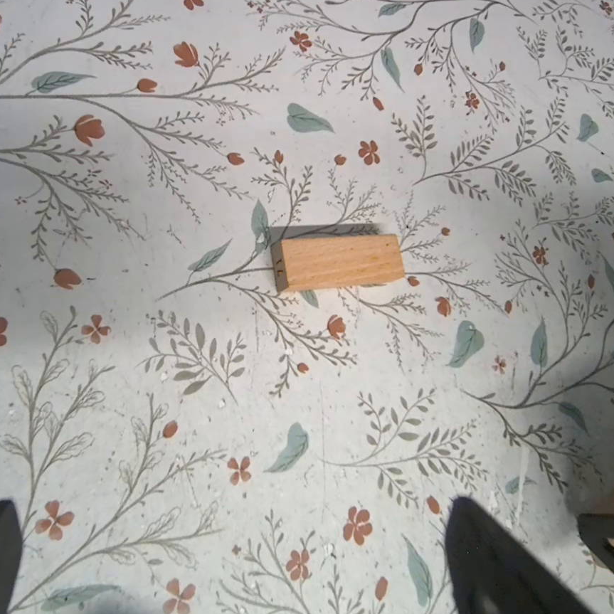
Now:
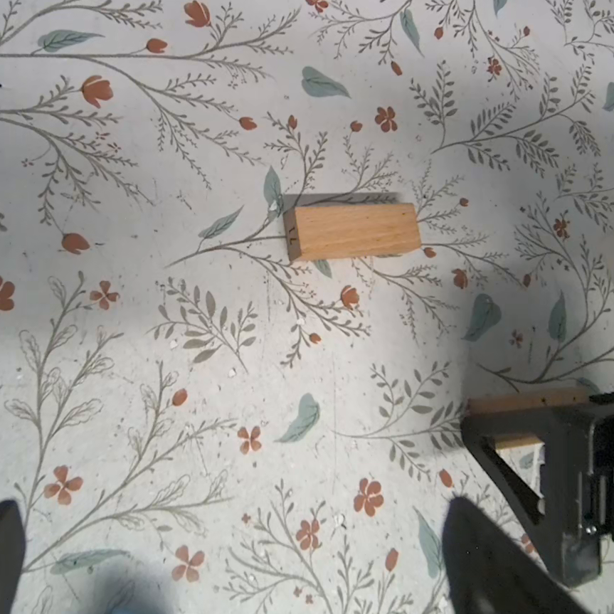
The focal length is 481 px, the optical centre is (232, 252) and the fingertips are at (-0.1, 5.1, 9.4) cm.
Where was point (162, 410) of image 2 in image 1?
[153, 443]
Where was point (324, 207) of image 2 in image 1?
[310, 239]
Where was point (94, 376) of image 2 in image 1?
[85, 410]
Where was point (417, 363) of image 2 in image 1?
[404, 390]
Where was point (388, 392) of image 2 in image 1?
[375, 420]
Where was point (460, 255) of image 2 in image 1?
[443, 283]
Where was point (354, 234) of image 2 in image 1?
[340, 265]
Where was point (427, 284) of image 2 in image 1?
[412, 312]
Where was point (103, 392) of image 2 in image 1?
[94, 425]
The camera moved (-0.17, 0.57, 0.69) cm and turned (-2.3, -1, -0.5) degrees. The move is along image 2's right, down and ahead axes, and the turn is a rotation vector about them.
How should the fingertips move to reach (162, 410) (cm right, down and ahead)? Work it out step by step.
In image 1: (153, 443)
Lens distortion: small, but non-square pixels can throw off triangulation
Depth by eye: about 21.8 cm
Right of the camera: about -3.2 cm
Down from the camera: about 6.7 cm
Offset = (right, down, depth) - fingertips = (-3.2, 6.7, 21.8) - (-0.1, 5.1, 9.4) = (-3.1, 1.6, 12.4) cm
Would the fingertips close on that exact spot? no
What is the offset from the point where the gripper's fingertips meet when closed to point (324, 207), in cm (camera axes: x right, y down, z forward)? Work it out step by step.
In image 1: (310, 239)
Lens distortion: small, but non-square pixels can throw off triangulation
Depth by eye: about 25.2 cm
Right of the camera: about 4.8 cm
Down from the camera: about -2.2 cm
Offset = (right, down, depth) - fingertips = (4.8, -2.2, 25.2) - (-0.1, 5.1, 9.4) = (4.9, -7.3, 15.8) cm
Would the fingertips close on that exact spot? no
